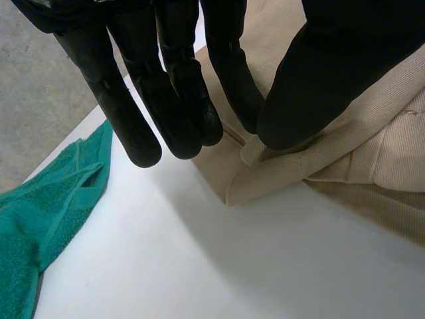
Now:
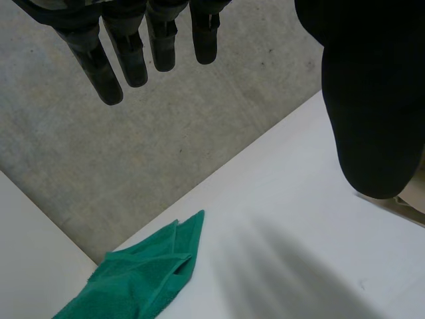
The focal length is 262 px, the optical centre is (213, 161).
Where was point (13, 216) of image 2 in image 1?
out of view
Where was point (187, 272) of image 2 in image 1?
[100, 183]
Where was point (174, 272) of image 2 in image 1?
[82, 186]
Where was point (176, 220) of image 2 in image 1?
[79, 139]
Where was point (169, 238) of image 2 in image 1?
[72, 158]
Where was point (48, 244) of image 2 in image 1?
out of view
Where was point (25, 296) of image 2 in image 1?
out of view
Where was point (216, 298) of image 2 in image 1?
[143, 197]
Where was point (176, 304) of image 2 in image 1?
[92, 223]
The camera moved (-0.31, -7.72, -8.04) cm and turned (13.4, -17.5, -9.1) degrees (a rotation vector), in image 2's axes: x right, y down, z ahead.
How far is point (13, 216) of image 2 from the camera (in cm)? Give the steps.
In image 1: out of view, so can't triangulate
Estimated depth ≈ 53.7 cm
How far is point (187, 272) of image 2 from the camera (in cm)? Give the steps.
In image 1: (100, 183)
Lens distortion: small
With the camera's turn undone = (100, 183) rotated by (-13.4, 17.5, 9.1) degrees = (177, 231)
Disparity in y = 231 - 272 = -41 px
Pixels from centre = 231 - 161 = 70 px
Depth = (focal length · move down - pixels from centre · move ahead) / disparity = (262 · (-7.72) - 70 · (-8.04)) / (-41) = (-2022.64 - (-562.8)) / (-41) = -1459.84 / (-41) = 35.6 cm
